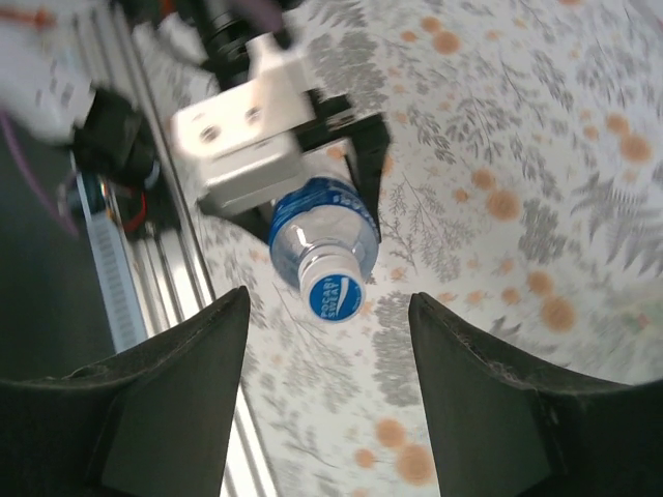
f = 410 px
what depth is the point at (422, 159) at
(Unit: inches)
21.4 in
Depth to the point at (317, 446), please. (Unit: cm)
45.0 cm
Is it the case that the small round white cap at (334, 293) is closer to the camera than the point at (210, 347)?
no
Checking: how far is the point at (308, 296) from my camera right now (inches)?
7.3 in
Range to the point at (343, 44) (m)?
0.604 m
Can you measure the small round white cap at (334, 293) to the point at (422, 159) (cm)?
39.9 cm
